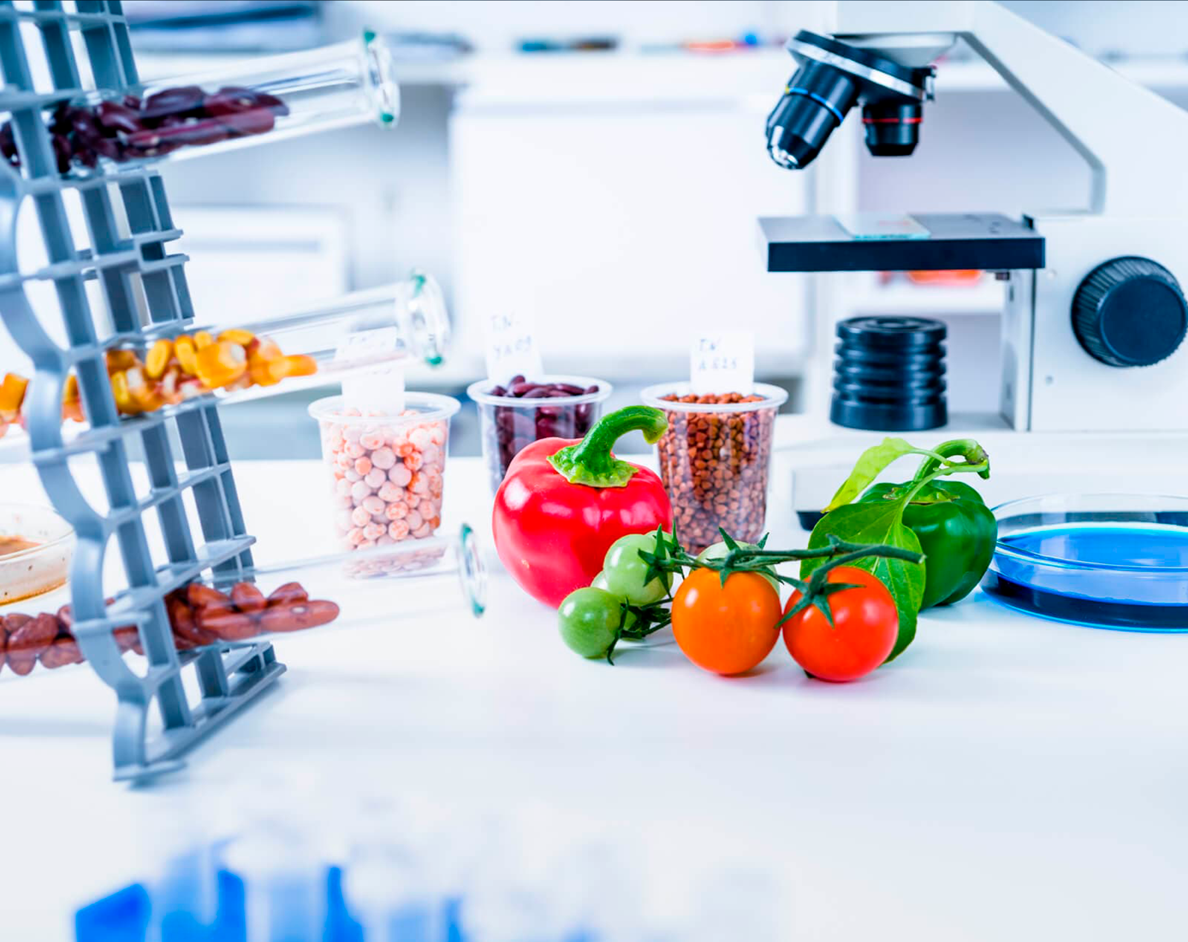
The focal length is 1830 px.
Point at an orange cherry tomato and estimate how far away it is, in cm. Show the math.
Location: (847, 628)
Opposite edges: (801, 665), (889, 592)
Apparent span = √((889 − 801)² + (665 − 592)²) = 114 px
Physical span ≈ 4.6 cm
Distance from the camera = focal length × physical span / apparent span = 1830 × 4.6 / 114 = 73.8 cm
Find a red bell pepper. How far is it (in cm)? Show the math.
Location: (575, 505)
Opposite edges: (511, 572), (663, 415)
Apparent span = √((663 − 511)² + (572 − 415)²) = 219 px
Physical span ≈ 9.8 cm
Distance from the camera = focal length × physical span / apparent span = 1830 × 9.8 / 219 = 81.9 cm
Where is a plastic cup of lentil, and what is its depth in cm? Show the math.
Location: (717, 460)
Opposite edges: (714, 395), (717, 540)
Apparent span = √((717 − 714)² + (540 − 395)²) = 145 px
Physical span ≈ 7.0 cm
Distance from the camera = focal length × physical span / apparent span = 1830 × 7.0 / 145 = 88.3 cm
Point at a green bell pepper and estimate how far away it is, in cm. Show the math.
Location: (944, 529)
Opposite edges: (921, 465), (968, 593)
Apparent span = √((968 − 921)² + (593 − 465)²) = 136 px
Physical span ≈ 6.0 cm
Distance from the camera = focal length × physical span / apparent span = 1830 × 6.0 / 136 = 80.7 cm
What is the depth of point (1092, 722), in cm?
71.9
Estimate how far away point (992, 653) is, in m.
0.78
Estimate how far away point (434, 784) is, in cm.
68.7
